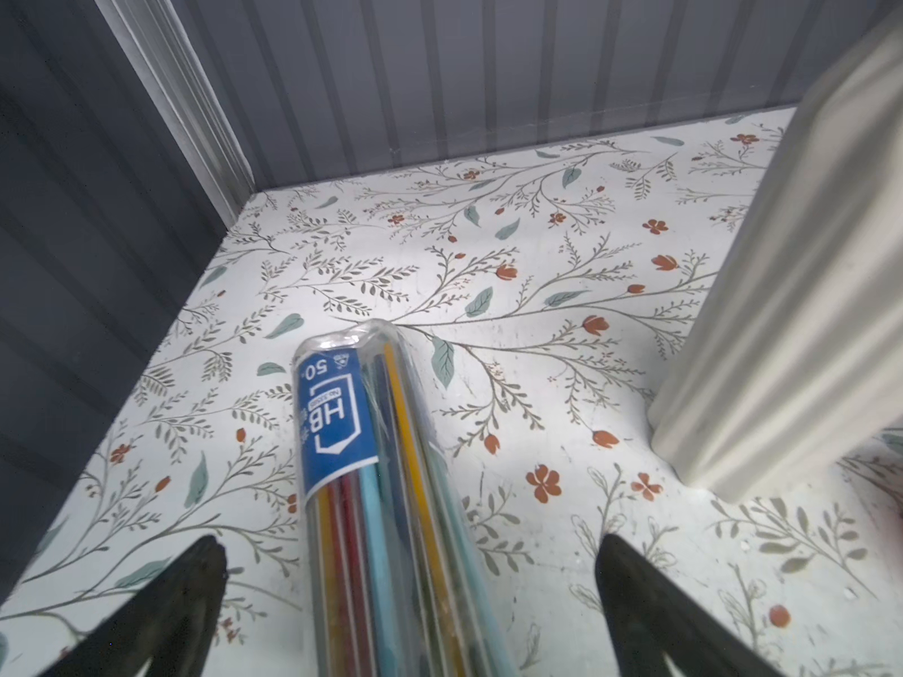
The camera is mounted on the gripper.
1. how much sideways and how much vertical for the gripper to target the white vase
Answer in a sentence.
Move the gripper 11.3 centimetres right and 3.8 centimetres up.
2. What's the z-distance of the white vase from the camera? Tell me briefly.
Approximately 10.5 centimetres.
